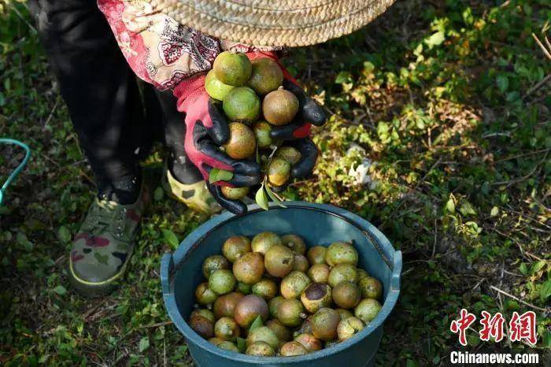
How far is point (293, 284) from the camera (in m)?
2.740
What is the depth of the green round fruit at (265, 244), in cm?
285.2
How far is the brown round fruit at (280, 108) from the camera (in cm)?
242.8
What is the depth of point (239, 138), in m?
2.395
